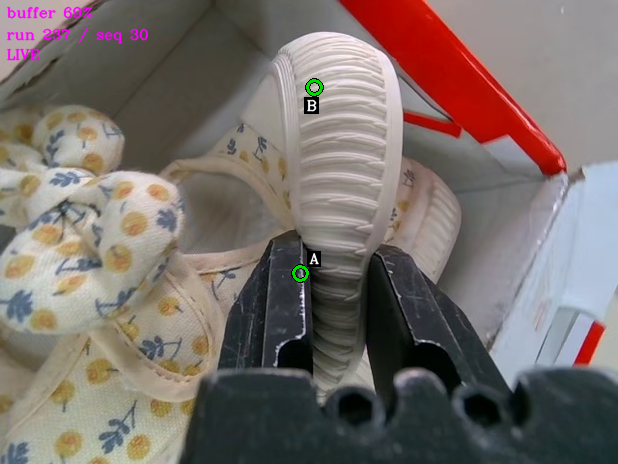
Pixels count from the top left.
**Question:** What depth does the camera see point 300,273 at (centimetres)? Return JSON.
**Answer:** {"estimate_cm": 7.4}

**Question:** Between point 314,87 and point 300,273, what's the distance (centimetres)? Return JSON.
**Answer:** {"estimate_cm": 4.3}

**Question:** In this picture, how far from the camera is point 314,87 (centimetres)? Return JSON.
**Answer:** {"estimate_cm": 8.8}

